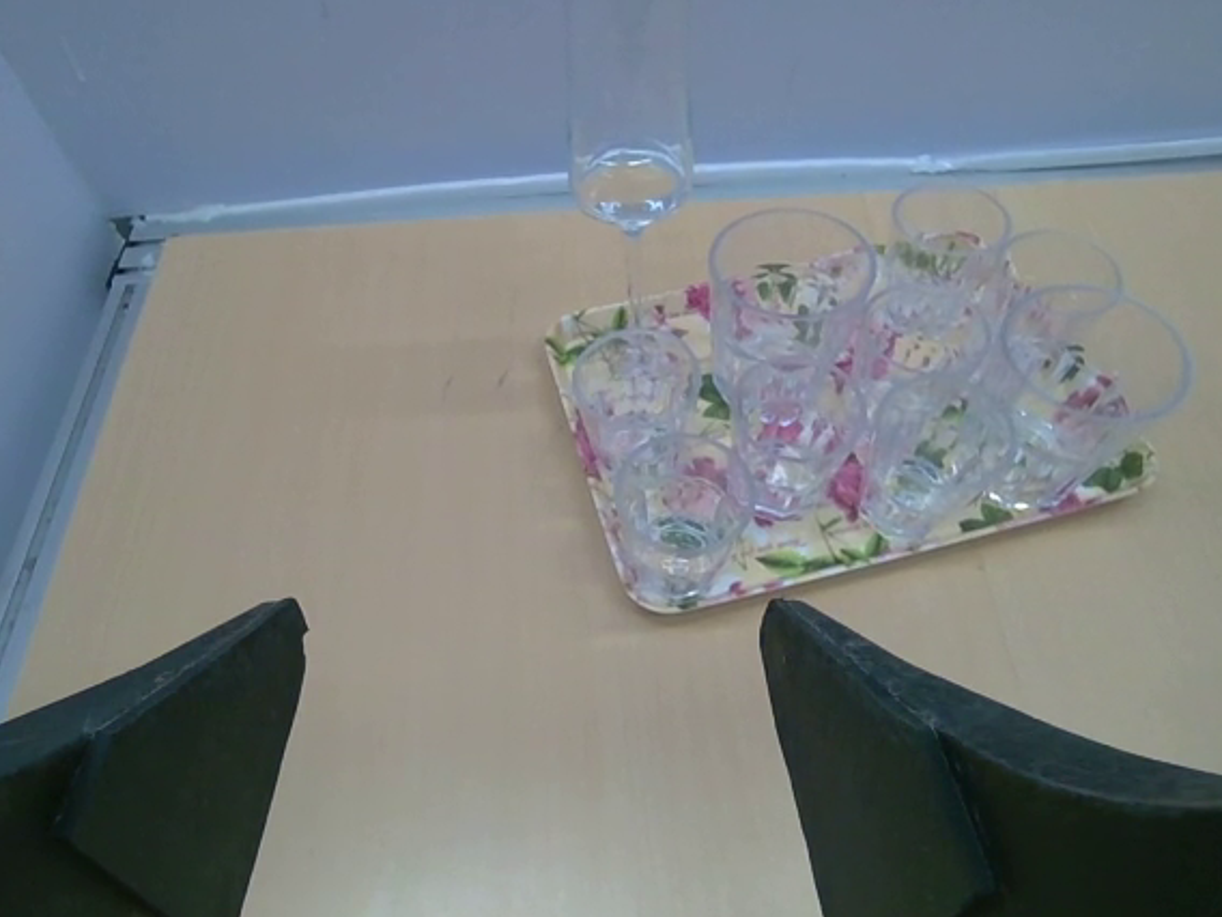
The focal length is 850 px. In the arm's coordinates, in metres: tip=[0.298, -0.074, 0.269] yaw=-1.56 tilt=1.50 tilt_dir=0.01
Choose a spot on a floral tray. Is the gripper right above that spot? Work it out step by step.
Floral tray: pixel (777, 556)
Where the gripper would land: (585, 907)
Error right in the image ~ 0.105 m
Error up in the image ~ 0.167 m
Image right, in the arm's axes = (cos(yaw), sin(yaw)) = (cos(-1.56), sin(-1.56)) = (0.011, -1.000)
Image up, in the arm's axes = (-sin(yaw), cos(yaw)) = (1.000, 0.011)
Move = error right * image right + error up * image up = 0.105 * (0.011, -1.000) + 0.167 * (1.000, 0.011) = (0.168, -0.103) m
Goal = tip + move = (0.298, -0.074) + (0.168, -0.103) = (0.466, -0.177) m
Length of the move = sqrt(0.168**2 + (-0.103)**2) = 0.197 m
Lined up (within 0.02 m)? 0.197 >= 0.02, so no
